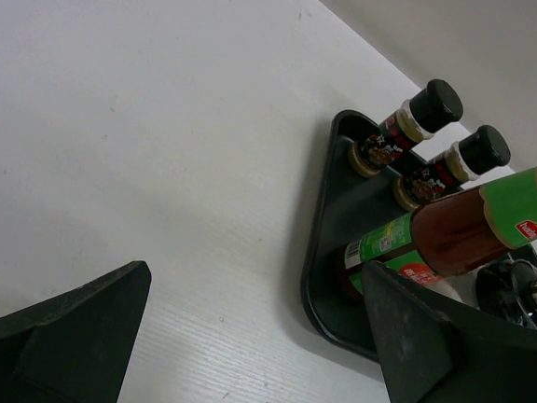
The red bottle seen at x=468, y=229: still ahead of the fingertips after they advance 3 centimeters in the direction they face? Answer yes or no.
yes

Find the left/right offset of the red bottle seen at x=468, y=229 relative to the tips of the gripper.
right by 12.4 centimeters

